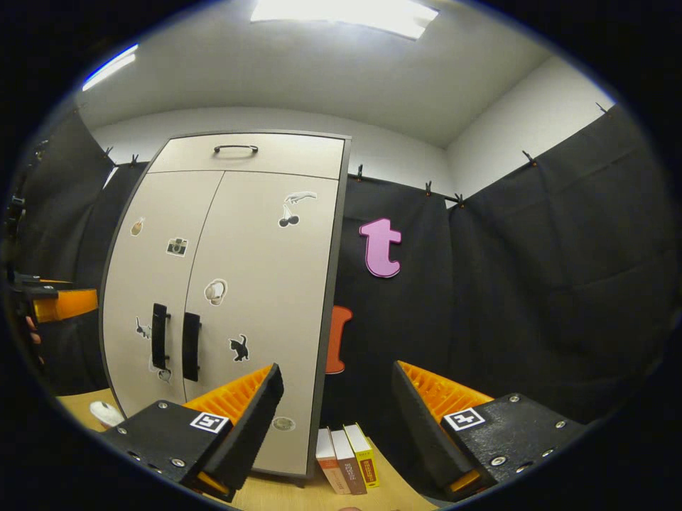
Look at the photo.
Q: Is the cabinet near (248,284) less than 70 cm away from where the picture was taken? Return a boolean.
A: True
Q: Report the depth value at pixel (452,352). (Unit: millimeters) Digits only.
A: 699
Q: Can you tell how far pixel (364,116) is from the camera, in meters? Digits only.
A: 2.035
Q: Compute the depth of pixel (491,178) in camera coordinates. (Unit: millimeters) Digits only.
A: 1329
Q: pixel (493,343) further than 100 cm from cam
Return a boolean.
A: False
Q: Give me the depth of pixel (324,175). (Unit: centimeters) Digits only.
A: 47.8
